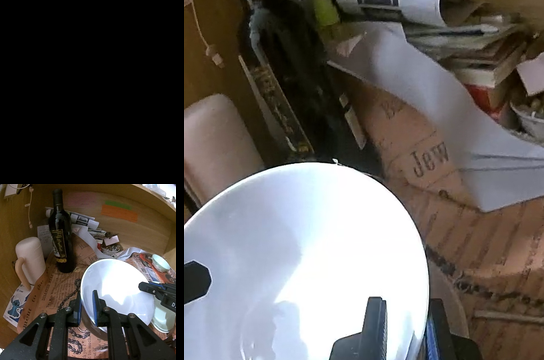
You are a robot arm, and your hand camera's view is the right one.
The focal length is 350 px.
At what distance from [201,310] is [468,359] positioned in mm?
150

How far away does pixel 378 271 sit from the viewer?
159 mm

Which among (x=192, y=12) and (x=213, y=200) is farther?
(x=192, y=12)

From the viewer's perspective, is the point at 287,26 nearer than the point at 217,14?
Yes

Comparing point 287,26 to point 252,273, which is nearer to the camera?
point 252,273

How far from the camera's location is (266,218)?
0.626 feet

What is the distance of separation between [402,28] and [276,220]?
0.691 ft

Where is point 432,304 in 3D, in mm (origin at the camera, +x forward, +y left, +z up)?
(115, -23, -43)

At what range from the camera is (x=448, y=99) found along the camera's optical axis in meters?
0.309

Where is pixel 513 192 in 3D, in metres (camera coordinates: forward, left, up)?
(0.277, -0.124, -0.009)

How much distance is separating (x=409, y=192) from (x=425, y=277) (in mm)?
203

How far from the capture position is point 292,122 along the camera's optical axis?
313mm

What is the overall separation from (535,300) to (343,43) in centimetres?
26.6

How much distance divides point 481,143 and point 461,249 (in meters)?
0.118

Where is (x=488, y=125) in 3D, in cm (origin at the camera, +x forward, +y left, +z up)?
(32.3, -11.7, 5.4)

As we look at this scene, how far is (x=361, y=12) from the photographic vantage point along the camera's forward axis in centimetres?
32.2

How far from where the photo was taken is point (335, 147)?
329 mm

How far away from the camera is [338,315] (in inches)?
6.47

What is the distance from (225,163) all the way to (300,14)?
15.6cm

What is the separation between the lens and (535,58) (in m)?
0.291

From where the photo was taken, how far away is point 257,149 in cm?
36.8

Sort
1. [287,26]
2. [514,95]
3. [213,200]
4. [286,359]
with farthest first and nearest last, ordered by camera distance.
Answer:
1. [514,95]
2. [287,26]
3. [213,200]
4. [286,359]

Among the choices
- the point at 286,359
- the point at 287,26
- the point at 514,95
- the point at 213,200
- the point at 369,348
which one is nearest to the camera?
the point at 369,348
